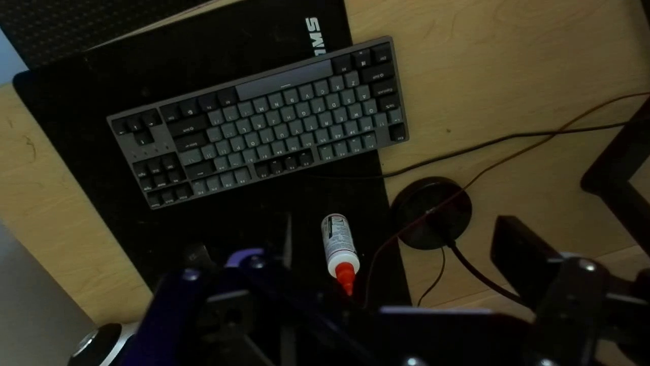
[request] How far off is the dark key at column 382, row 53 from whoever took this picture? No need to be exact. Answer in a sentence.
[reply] The dark key at column 382, row 53 is at a depth of 44 centimeters.
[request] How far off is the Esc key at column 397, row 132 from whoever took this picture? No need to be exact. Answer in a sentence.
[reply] The Esc key at column 397, row 132 is at a depth of 48 centimeters.
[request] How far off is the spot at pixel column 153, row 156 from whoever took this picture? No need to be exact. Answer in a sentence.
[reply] The spot at pixel column 153, row 156 is at a depth of 48 centimeters.
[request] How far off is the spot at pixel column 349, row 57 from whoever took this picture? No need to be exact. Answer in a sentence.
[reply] The spot at pixel column 349, row 57 is at a depth of 44 centimeters.
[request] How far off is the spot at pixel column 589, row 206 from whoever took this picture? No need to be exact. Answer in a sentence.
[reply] The spot at pixel column 589, row 206 is at a depth of 61 centimeters.
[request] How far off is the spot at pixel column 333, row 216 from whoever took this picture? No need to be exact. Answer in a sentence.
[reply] The spot at pixel column 333, row 216 is at a depth of 57 centimeters.
